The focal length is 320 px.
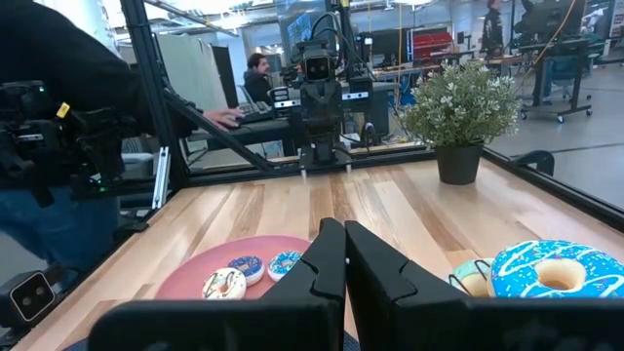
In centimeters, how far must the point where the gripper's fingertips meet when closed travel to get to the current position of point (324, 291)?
4.9

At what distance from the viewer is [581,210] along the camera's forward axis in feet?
1.51

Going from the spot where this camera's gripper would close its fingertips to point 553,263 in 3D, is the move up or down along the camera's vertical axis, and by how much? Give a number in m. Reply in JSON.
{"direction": "down", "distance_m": 0.043}

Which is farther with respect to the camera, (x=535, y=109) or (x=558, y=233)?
(x=535, y=109)

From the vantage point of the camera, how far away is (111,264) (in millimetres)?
478

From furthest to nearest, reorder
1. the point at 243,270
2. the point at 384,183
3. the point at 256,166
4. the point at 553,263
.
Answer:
the point at 256,166
the point at 384,183
the point at 243,270
the point at 553,263

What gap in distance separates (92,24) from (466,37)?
13.187 feet

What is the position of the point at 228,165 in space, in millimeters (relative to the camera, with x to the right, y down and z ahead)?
(-223, -35, 849)

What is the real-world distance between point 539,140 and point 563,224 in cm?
332.8

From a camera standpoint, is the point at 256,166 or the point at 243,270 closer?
the point at 243,270

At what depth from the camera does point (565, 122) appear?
11.565 ft

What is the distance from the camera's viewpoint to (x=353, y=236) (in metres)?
0.09

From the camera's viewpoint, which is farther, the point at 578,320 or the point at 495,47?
the point at 495,47

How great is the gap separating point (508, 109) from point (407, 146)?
1.027ft

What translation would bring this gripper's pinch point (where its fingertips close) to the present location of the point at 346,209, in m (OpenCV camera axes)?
(0.051, 0.036, 0.454)

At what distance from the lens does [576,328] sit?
0.04 metres

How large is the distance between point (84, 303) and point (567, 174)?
10.147ft

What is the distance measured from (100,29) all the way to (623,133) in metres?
5.16

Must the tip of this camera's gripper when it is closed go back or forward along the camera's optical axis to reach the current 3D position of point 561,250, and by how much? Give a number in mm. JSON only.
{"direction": "forward", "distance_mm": 119}

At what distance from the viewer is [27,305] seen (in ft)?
1.18

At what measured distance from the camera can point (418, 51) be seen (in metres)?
3.83

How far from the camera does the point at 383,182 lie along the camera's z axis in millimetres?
657

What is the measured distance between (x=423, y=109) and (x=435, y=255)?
0.27m

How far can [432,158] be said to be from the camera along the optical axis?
76.6 centimetres

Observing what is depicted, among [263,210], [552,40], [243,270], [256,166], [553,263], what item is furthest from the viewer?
[552,40]

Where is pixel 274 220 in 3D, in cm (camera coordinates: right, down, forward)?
(-6.5, 7.5, 55.5)

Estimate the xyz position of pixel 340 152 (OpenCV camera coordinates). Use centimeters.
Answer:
(7.2, -6.3, 78.5)
